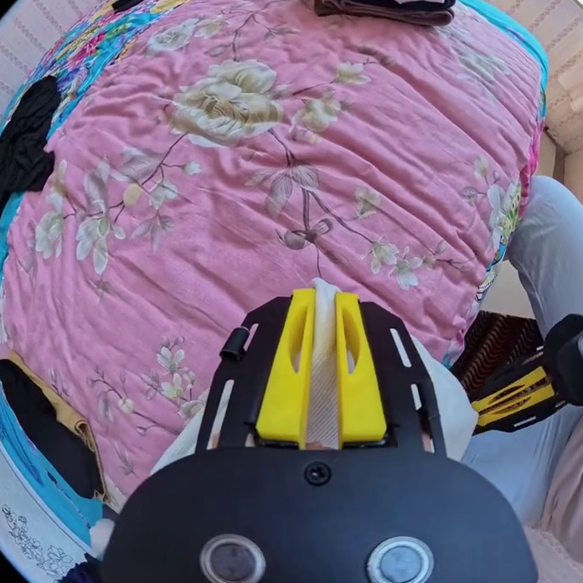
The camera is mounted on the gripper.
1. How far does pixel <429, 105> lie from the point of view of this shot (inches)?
10 inches
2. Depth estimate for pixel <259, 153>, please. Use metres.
0.29 metres
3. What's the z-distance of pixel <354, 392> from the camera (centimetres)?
7 centimetres
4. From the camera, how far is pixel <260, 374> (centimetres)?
8 centimetres
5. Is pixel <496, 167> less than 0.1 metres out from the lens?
no
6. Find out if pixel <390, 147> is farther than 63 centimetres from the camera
no
